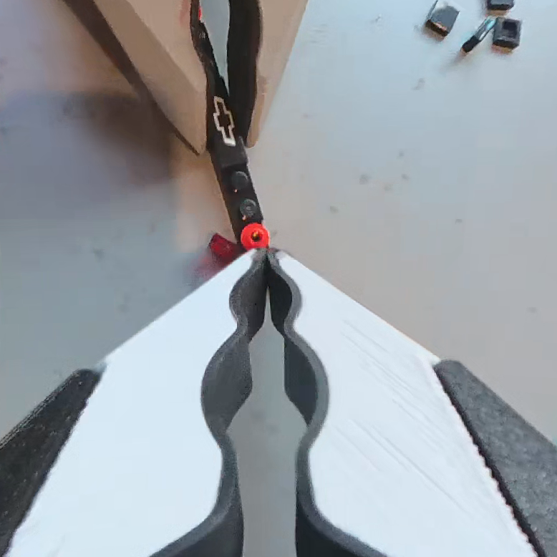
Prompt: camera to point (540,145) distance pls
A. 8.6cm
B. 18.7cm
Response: B

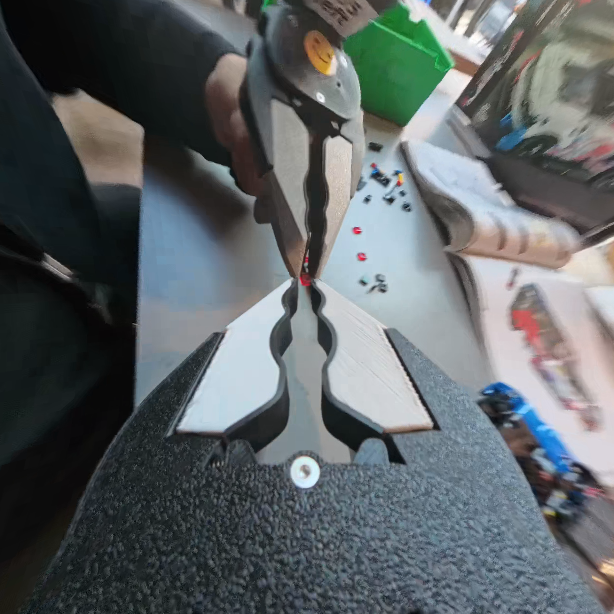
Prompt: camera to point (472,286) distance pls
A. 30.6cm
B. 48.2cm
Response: A

